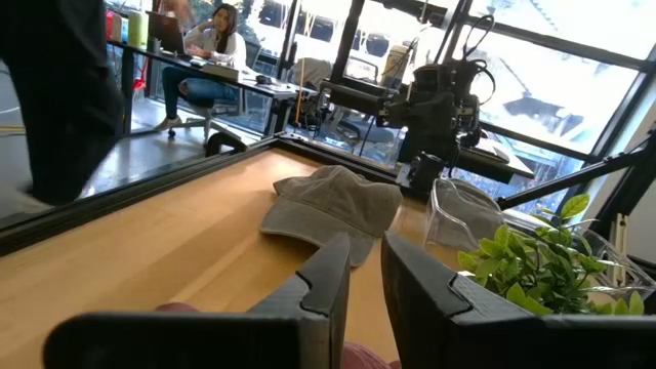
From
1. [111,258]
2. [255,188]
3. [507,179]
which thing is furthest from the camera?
[507,179]

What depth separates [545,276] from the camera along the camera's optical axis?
0.273 m

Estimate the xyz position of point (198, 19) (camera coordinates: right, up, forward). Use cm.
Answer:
(-124.8, 157.4, 309.3)

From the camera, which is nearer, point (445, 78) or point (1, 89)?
point (445, 78)

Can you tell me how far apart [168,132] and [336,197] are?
119.51 inches

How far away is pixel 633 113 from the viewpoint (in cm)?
291.8

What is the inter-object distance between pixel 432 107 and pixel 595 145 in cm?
344.8

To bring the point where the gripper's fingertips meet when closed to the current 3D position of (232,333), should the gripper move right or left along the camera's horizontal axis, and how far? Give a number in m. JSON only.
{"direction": "left", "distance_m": 0.020}

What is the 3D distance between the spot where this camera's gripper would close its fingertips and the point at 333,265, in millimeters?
34

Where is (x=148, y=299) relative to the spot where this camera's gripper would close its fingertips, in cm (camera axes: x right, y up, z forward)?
(-17.3, -8.1, 18.3)

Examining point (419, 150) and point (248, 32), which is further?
point (248, 32)

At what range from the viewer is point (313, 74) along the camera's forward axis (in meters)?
2.962

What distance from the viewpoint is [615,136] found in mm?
3020

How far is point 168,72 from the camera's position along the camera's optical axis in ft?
9.135

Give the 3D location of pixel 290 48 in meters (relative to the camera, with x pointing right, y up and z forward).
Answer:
(-0.397, 1.361, 3.244)

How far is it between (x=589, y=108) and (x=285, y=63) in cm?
287.5

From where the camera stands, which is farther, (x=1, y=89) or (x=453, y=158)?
(x=1, y=89)

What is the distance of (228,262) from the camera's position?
37.2cm

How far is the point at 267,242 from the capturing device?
0.432 m

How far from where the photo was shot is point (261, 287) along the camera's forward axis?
35.0 cm

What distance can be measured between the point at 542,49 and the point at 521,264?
342.5 cm

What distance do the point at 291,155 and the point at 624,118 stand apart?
3528mm

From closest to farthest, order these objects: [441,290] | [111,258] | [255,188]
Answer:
[441,290] → [111,258] → [255,188]

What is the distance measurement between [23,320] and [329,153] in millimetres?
677

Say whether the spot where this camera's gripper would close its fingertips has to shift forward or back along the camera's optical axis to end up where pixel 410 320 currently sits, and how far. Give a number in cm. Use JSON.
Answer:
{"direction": "back", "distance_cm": 3.7}

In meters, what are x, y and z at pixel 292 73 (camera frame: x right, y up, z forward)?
(-0.378, 1.124, 3.263)

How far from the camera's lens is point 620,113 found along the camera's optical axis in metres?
2.945
